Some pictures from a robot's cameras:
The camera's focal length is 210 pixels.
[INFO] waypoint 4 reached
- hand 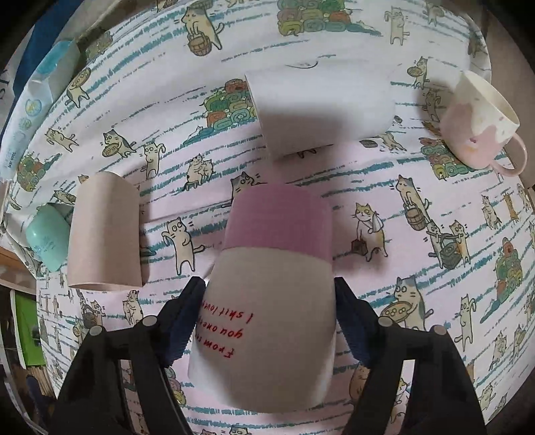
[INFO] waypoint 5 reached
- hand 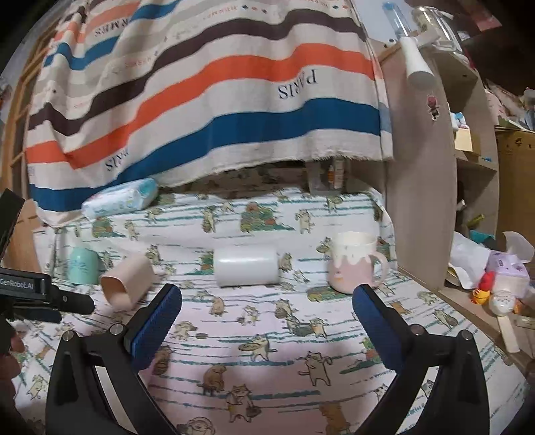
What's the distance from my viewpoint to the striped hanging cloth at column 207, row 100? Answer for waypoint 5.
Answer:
35.4 cm
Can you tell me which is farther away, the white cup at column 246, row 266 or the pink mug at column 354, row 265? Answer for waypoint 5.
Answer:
The white cup
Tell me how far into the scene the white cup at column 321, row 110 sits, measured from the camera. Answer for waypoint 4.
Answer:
12.2 cm
